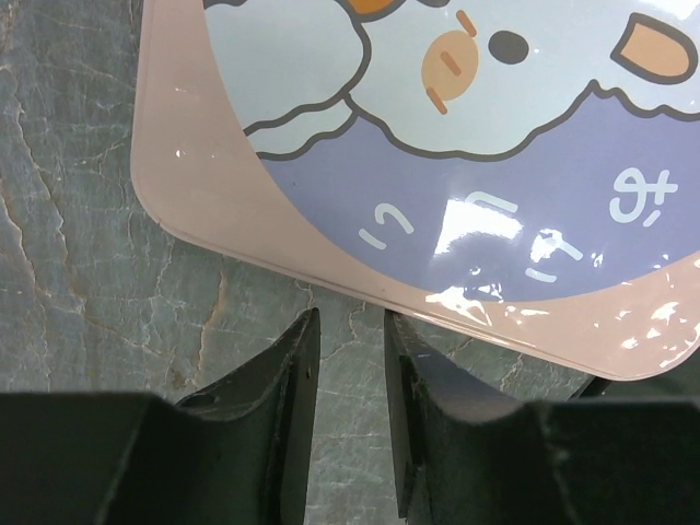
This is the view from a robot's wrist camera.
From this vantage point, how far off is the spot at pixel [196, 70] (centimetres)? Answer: 10.4 centimetres
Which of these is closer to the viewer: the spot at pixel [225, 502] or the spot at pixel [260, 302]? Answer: the spot at pixel [225, 502]
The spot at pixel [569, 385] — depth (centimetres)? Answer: 21.5 centimetres
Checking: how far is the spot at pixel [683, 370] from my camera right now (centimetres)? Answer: 20.5 centimetres
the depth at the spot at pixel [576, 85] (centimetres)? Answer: 10.5 centimetres
